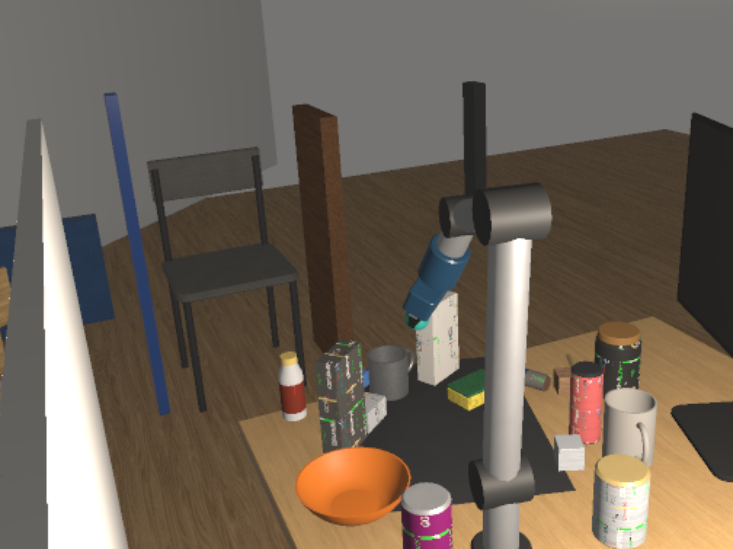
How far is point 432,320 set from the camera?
1485mm

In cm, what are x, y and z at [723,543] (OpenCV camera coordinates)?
(49.2, 37.2, 107.7)

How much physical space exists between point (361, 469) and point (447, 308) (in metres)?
0.390

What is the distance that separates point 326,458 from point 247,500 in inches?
48.18

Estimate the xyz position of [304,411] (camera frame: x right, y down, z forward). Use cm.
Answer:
(-11.3, 25.3, 145.9)

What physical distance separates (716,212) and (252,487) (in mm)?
1650

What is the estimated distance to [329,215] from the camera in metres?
2.830

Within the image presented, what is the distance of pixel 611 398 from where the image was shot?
50.13 inches

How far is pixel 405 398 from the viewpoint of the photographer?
149.8cm

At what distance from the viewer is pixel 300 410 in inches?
57.03

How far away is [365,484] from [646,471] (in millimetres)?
429

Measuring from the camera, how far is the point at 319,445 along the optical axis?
1.373 metres

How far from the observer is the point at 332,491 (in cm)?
123.8

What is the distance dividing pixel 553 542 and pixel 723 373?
2.017ft

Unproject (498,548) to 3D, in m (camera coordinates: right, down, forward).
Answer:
(0.172, 0.358, 1.032)

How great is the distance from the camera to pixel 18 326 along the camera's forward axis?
462 millimetres

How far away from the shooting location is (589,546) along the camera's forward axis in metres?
1.092
